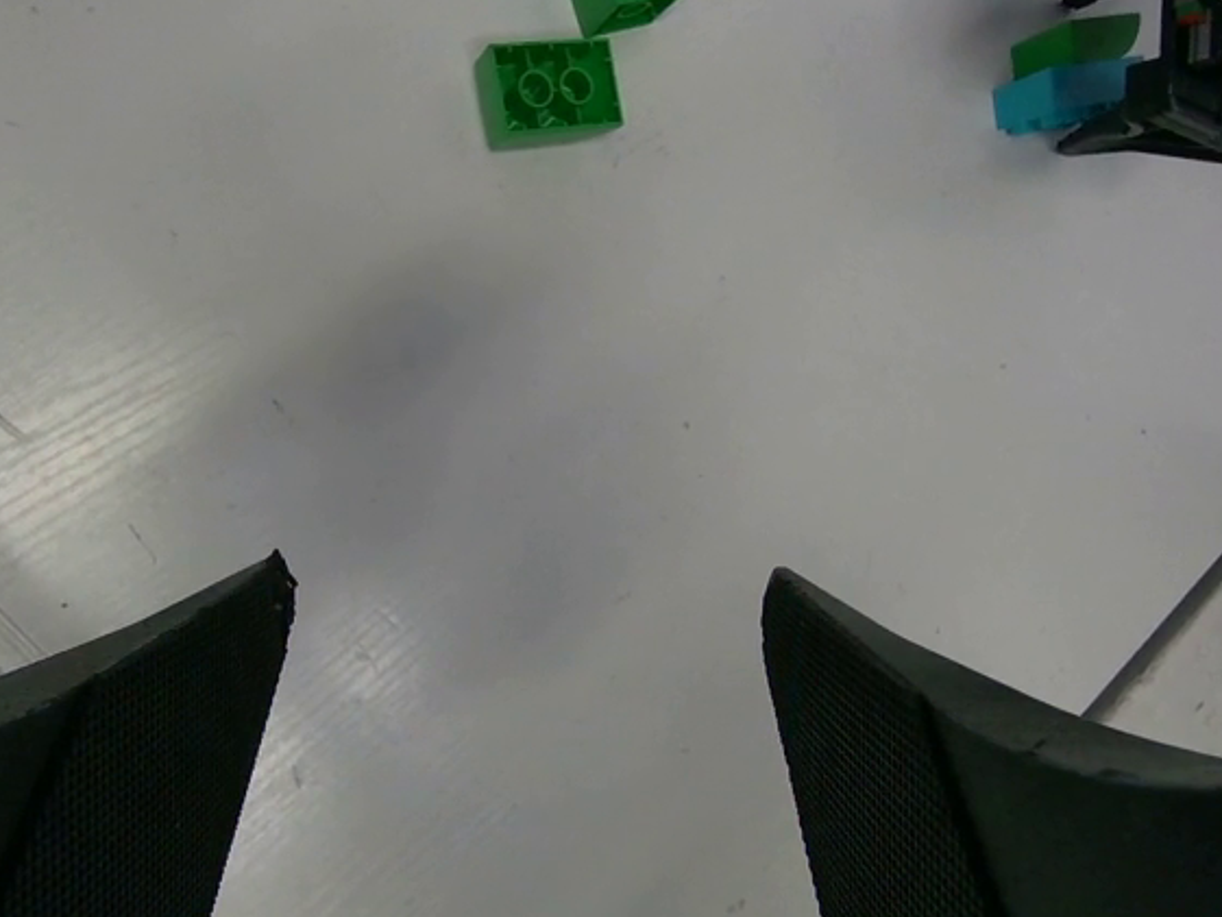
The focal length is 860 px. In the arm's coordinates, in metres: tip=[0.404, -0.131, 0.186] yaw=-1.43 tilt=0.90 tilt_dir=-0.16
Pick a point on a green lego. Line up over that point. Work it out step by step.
Green lego: pixel (545, 90)
Spot straight below the gripper: (376, 510)
Offset right in the picture: about 0.057 m
Offset up in the picture: about 0.153 m
Picture right, in the arm's axes = (cos(yaw), sin(yaw)) = (cos(-1.43), sin(-1.43)) = (0.140, -0.990)
Picture up, in the arm's axes = (-sin(yaw), cos(yaw)) = (0.990, 0.140)
Move = offset right * picture right + offset up * picture up = 0.057 * (0.140, -0.990) + 0.153 * (0.990, 0.140) = (0.159, -0.035) m
Goal = tip + move = (0.404, -0.131) + (0.159, -0.035) = (0.563, -0.166) m
Distance to move = sqrt(0.159^2 + (-0.035)^2) = 0.163 m
Lined up before moving (within 0.02 m)? 0.163 >= 0.02, so no
